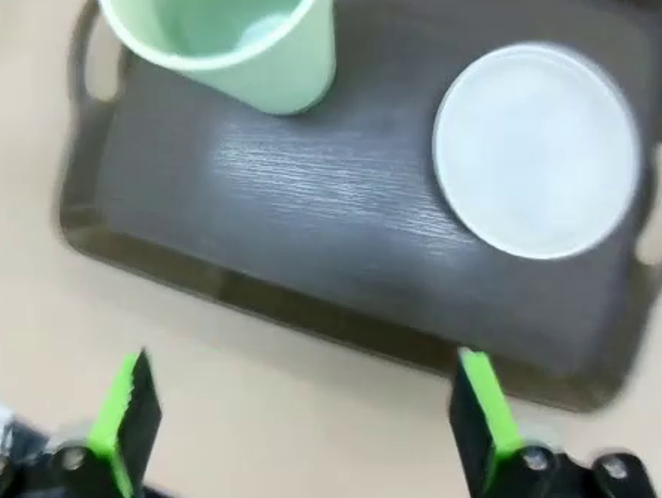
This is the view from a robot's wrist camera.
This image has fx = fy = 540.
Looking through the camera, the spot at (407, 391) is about 13.5 in away.
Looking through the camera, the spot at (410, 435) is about 13.6 in away.
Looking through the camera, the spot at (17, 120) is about 14.0 in away.
